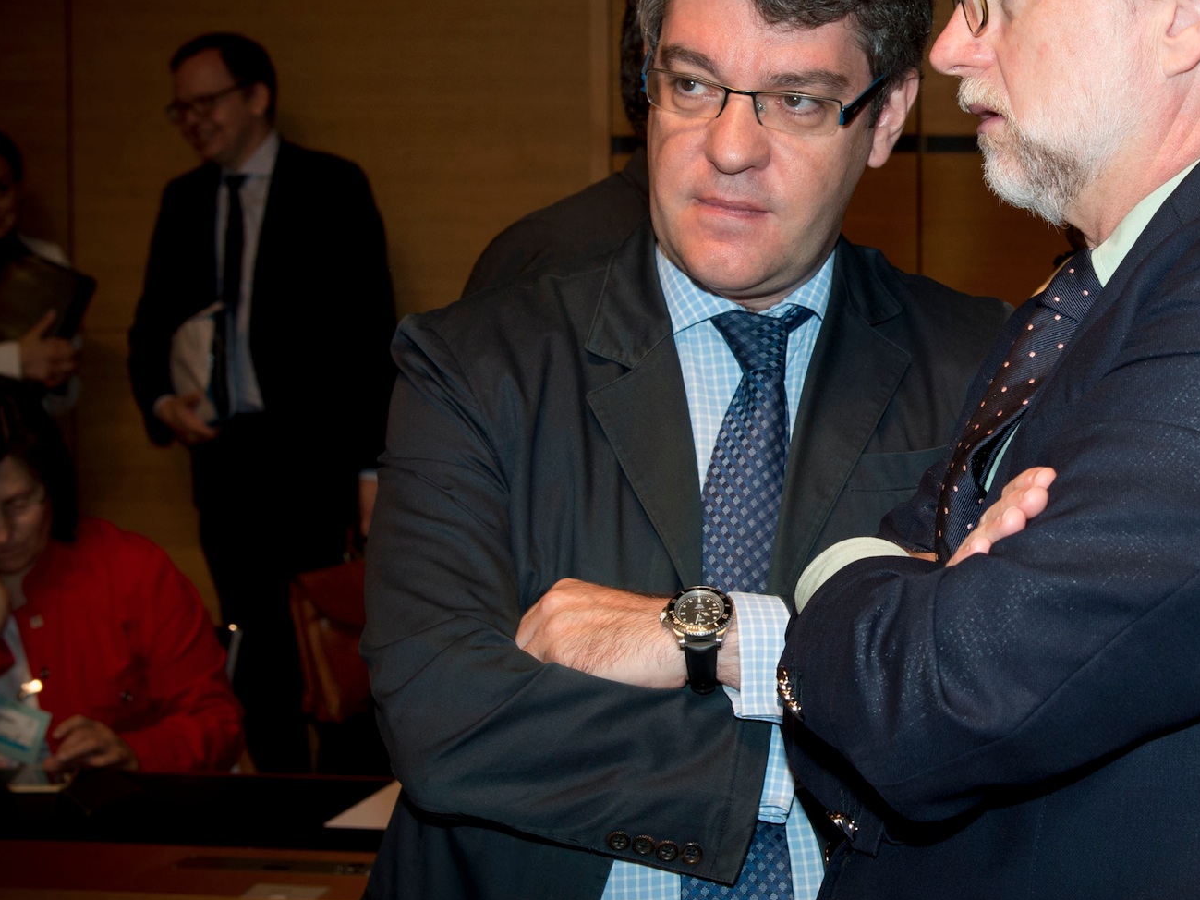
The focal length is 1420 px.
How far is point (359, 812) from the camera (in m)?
2.242
